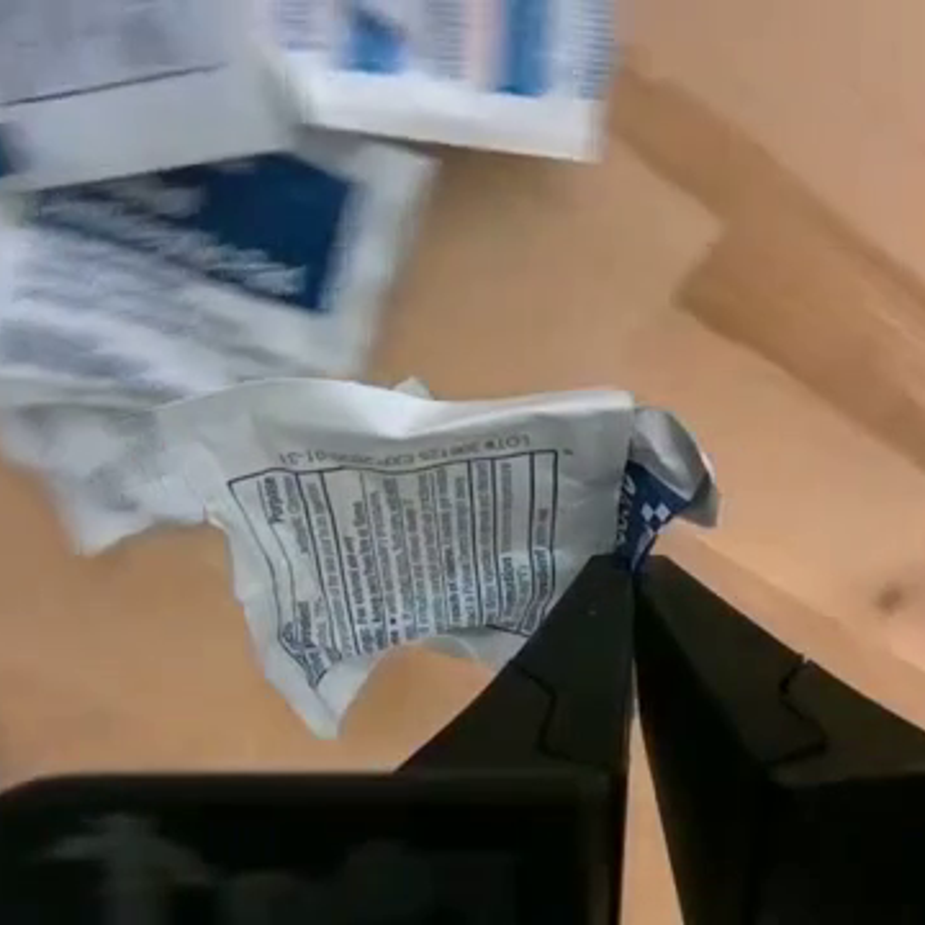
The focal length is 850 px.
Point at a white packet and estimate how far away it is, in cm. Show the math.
Pixel: (358, 479)
Opposite edges: (235, 577), (632, 408)
Span in the image = sqrt((632 - 235)^2 + (577 - 408)^2) = 431 px
Physical span: about 5.6 cm
Distance = focal length * physical span / span in the image = 850 * 5.6 / 431 = 11.0 cm
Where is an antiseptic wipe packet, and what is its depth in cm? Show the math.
Pixel: (456, 73)
Opposite edges: (286, 79), (607, 79)
Span in the image = 607 - 286 = 321 px
Physical span: about 4.0 cm
Distance = focal length * physical span / span in the image = 850 * 4.0 / 321 = 10.6 cm
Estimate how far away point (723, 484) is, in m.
0.144
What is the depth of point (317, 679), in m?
0.117
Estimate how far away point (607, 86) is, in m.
0.113
